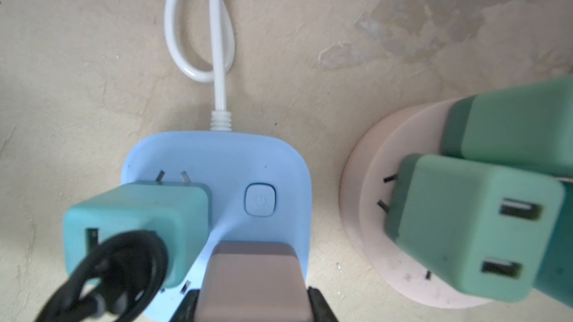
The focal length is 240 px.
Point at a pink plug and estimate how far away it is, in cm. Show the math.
Pixel: (252, 311)
Endpoints: (195, 309), (311, 313)
Apparent size = sqrt((311 - 195)^2 + (313 - 309)^2) = 116 px
Actual size: about 3.7 cm
Distance from the camera = focal length * actual size / apparent size = 240 * 3.7 / 116 = 7.7 cm
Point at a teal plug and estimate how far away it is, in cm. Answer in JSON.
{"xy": [135, 224], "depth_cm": 7.8}
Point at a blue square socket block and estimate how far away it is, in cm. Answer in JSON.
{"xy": [247, 166], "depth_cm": 11.7}
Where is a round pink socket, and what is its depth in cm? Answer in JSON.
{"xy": [369, 219], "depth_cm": 12.0}
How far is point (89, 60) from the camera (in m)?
0.144
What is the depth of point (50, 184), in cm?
15.4
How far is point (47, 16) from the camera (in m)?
0.142
